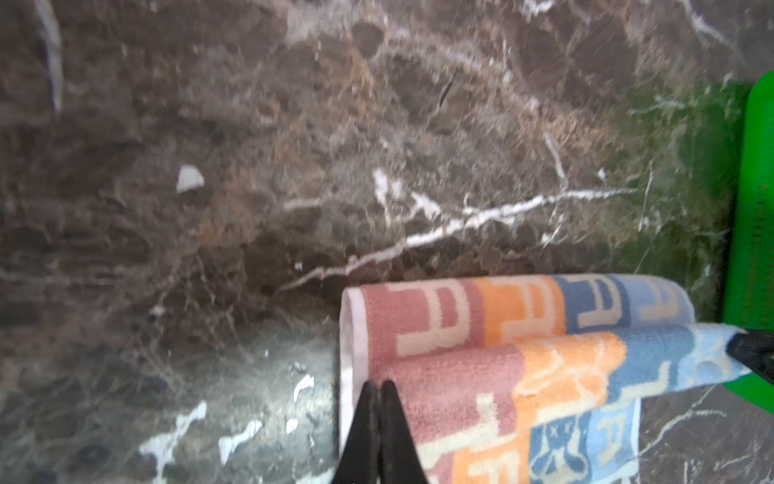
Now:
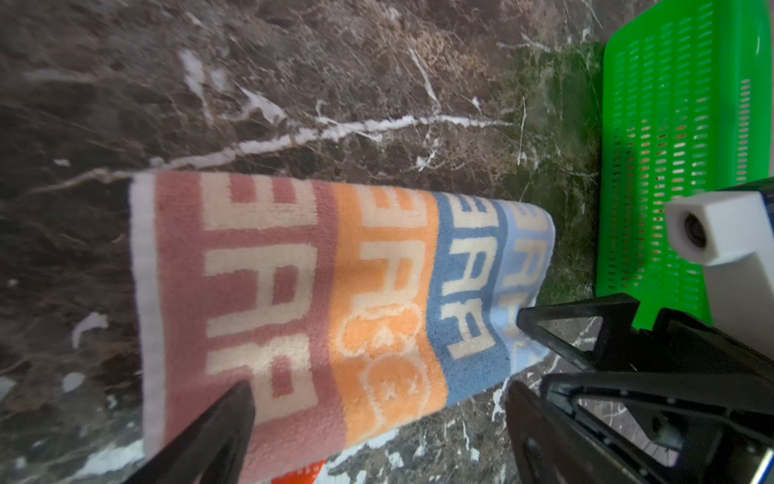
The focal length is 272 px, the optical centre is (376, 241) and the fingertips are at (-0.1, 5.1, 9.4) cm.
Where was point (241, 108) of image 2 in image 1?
[410, 209]
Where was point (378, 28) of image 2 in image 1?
[519, 120]
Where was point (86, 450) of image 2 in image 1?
[295, 477]
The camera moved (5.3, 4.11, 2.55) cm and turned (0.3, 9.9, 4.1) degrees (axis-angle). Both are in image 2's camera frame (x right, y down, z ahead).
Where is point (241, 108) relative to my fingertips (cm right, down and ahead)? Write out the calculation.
Same point in image 1: (410, 209)
Lens distortion: small
Without the rotation = (410, 209) rotated by (-0.3, -9.9, -4.1) degrees = (361, 210)
Shift in x = 361 - 241 = 120 px
Pixels from centre = 361 - 376 = -15 px
Depth = (focal length * move right - pixels from centre * move ahead) / shift = (272 * 5.3 - (-15) * 2.55) / 120 = (1441.6 - (-38.25)) / 120 = 1479.85 / 120 = 12.3 cm
Right of the camera ≈ -6.1 cm
Down from the camera ≈ -5.7 cm
From the fingertips = (right, down, depth) - fingertips = (-6.1, -5.7, 12.3) - (-0.1, 5.1, 9.4) = (-6.0, -10.8, 2.9) cm
Would closing now pinch that exact spot? no
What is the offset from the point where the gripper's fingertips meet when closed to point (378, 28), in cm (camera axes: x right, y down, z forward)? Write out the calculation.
Same point in image 1: (519, 120)
Lens distortion: small
Without the rotation = (519, 120) rotated by (-0.3, -9.9, -4.1) degrees = (455, 122)
Shift in y = 122 - 28 = 94 px
Pixels from centre = 122 - 241 = -119 px
Depth = (focal length * move down - pixels from centre * move ahead) / shift = (272 * 4.11 - (-119) * 2.55) / 94 = (1117.92 - (-303.45)) / 94 = 1421.37 / 94 = 15.1 cm
Right of the camera ≈ 0.1 cm
Down from the camera ≈ -11.1 cm
From the fingertips = (right, down, depth) - fingertips = (0.1, -11.1, 15.1) - (-0.1, 5.1, 9.4) = (0.2, -16.2, 5.7) cm
Would closing now pinch that exact spot? no
